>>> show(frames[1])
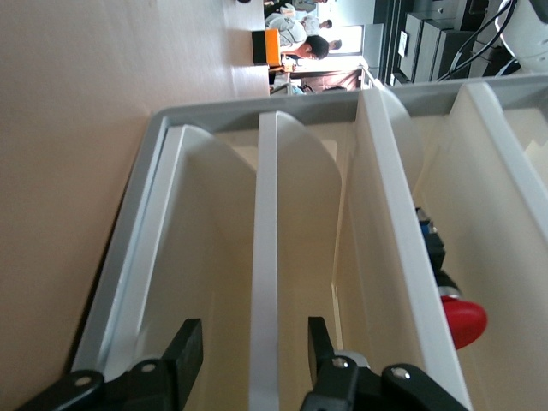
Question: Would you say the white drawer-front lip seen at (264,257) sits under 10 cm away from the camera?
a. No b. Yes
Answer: a

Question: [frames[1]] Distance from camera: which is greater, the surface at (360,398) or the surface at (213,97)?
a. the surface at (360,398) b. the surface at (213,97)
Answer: b

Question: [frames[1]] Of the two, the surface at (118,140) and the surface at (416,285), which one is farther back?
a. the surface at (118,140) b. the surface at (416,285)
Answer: a

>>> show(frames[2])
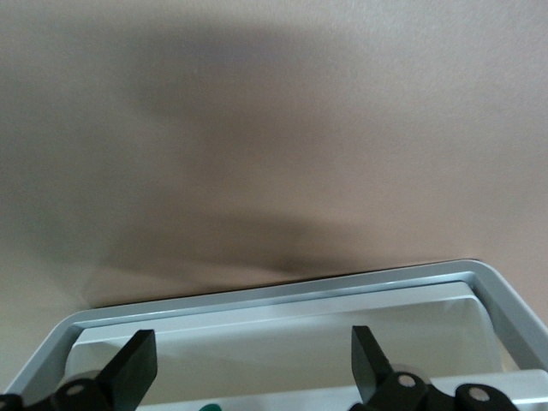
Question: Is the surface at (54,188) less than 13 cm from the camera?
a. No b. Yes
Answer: a

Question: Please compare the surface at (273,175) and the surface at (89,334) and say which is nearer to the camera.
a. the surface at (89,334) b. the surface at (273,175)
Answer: b

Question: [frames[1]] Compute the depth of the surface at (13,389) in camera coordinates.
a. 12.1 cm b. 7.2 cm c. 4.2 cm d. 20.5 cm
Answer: a

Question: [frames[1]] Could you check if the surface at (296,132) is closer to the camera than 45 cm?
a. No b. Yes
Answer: b

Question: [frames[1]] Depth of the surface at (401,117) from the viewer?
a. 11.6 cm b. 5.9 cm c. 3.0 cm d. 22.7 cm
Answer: d

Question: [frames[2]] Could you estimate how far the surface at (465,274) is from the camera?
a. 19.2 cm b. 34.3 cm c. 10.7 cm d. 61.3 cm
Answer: a

